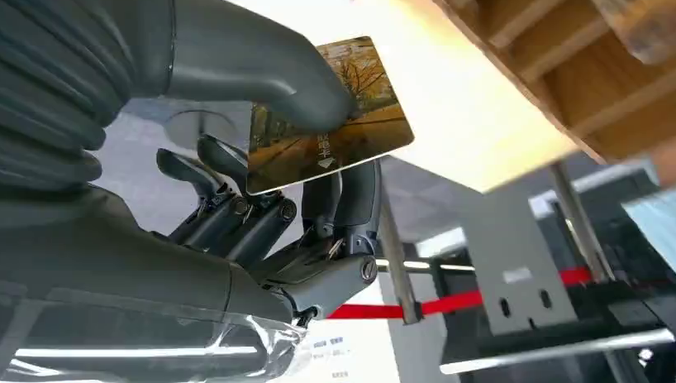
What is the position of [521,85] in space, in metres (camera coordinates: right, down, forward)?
(0.090, -0.052, 0.173)

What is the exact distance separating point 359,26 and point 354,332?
9.602 feet

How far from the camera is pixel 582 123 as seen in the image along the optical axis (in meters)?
0.187

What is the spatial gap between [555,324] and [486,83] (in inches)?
30.34

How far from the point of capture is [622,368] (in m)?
2.480

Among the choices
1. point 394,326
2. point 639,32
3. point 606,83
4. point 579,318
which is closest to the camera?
point 639,32

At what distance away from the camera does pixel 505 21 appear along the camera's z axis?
15.4 cm

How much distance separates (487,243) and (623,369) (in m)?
2.438

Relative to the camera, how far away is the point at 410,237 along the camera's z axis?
3.490 m

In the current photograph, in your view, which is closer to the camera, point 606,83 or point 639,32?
point 639,32

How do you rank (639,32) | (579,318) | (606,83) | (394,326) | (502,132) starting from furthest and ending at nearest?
(394,326)
(579,318)
(502,132)
(606,83)
(639,32)

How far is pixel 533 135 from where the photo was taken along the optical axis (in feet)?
1.478

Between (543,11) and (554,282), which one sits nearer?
(543,11)

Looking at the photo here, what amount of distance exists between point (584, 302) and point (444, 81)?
2.984 feet

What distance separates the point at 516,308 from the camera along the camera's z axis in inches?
35.95

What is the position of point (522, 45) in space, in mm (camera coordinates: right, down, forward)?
(90, -71, 172)

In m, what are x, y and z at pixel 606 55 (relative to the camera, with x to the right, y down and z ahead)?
(0.140, -0.070, 0.182)

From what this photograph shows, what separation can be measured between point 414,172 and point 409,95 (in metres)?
1.949

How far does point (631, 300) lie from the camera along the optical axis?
86.8 cm

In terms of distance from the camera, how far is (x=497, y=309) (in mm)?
936

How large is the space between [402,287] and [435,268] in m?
2.775

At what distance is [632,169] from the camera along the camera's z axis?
2799 mm

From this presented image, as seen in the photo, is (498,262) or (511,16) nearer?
(511,16)
